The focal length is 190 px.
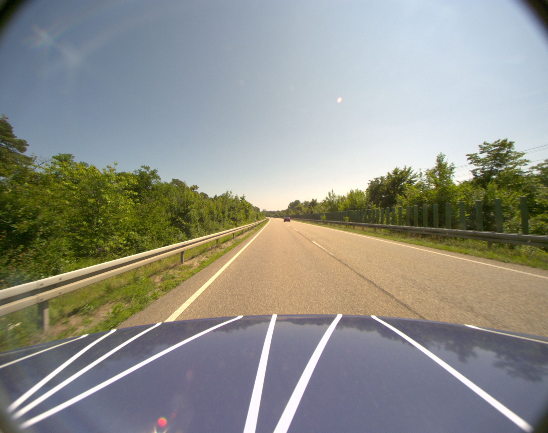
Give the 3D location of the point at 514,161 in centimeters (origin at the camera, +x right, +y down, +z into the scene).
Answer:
(1769, -419, 1423)

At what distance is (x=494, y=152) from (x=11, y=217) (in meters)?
26.7

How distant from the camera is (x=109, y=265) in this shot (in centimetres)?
739

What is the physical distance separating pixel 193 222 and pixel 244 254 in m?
7.62

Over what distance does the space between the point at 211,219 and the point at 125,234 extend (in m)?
8.31

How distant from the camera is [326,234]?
1606 cm

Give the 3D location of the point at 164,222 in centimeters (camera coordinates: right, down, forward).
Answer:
(-710, 28, 1231)

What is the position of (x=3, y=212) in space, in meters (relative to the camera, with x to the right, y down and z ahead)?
(-6.89, -0.16, 4.88)

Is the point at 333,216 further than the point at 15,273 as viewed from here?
Yes

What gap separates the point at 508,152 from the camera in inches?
558

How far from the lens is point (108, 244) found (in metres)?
9.60

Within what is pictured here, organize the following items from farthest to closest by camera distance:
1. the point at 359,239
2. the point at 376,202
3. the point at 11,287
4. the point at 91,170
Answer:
1. the point at 376,202
2. the point at 359,239
3. the point at 91,170
4. the point at 11,287

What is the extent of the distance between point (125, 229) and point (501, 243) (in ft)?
54.3

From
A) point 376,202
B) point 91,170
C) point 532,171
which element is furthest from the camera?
point 376,202

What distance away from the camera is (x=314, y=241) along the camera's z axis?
12.5 meters

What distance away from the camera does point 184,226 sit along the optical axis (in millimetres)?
13467

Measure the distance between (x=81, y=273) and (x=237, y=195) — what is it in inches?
1034

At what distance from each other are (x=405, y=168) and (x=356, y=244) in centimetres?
2183

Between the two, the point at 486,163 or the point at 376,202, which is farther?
the point at 376,202

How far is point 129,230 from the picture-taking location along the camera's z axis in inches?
440

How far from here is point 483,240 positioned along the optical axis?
6998 mm

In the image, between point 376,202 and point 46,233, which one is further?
point 376,202

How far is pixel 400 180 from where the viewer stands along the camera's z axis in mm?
23874
